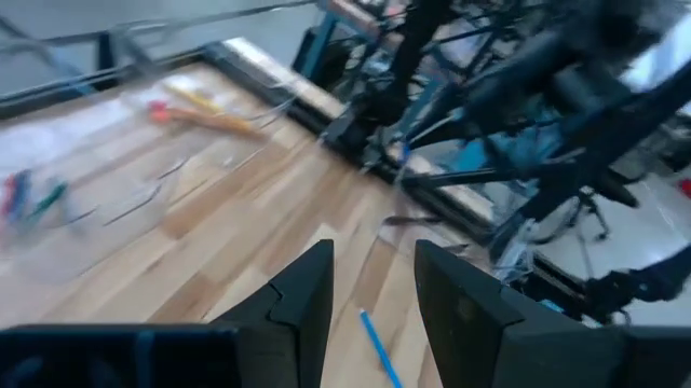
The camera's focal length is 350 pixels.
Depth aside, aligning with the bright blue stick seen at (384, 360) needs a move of 36 mm right and 292 mm down.
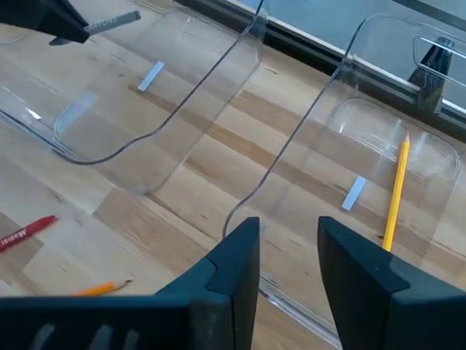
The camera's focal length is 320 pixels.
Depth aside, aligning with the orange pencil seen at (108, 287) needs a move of 153 mm left and 141 mm down.
